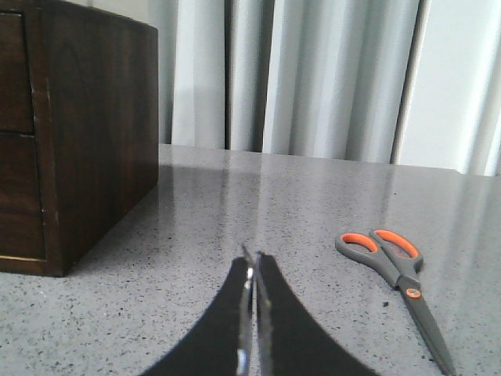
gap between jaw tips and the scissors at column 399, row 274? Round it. Roughly 25 cm
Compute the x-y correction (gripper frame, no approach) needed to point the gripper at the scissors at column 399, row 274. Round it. Right by 13 cm, down by 12 cm
